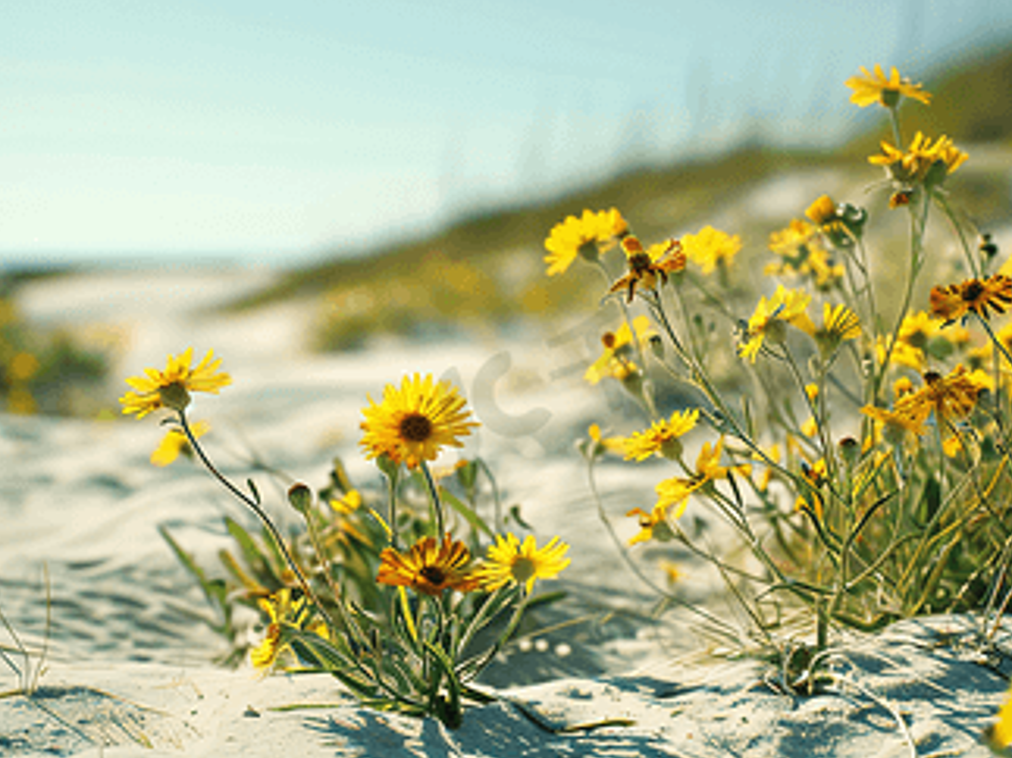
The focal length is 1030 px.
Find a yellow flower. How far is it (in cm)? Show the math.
Pixel: (932, 399)
Endpoints: (872, 418), (982, 377)
Apparent size = √((982 − 872)² + (418 − 377)²) = 117 px
Actual size ≈ 5.5 cm
Distance = focal length × actual size / apparent size = 1030 × 5.5 / 117 = 48.4 cm
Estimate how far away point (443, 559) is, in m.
0.460
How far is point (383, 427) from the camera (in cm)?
45.6
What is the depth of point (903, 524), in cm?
58.5
